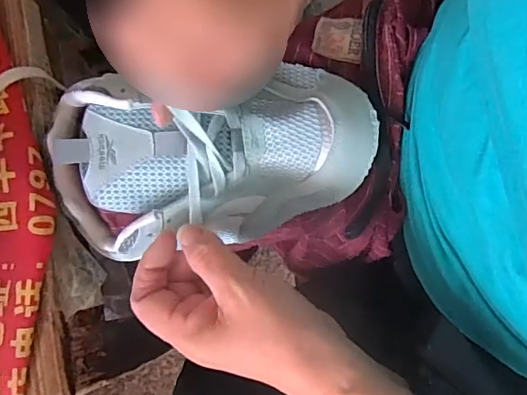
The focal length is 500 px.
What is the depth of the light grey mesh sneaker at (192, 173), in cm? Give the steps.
Edges: (54, 177), (379, 127)
Physical span parallel to the image plane ≈ 22.4 cm
Span in the image = √((379 - 54)² + (177 - 127)²) = 329 px
Distance = focal length × physical span / span in the image = 500 × 22.4 / 329 = 34.0 cm
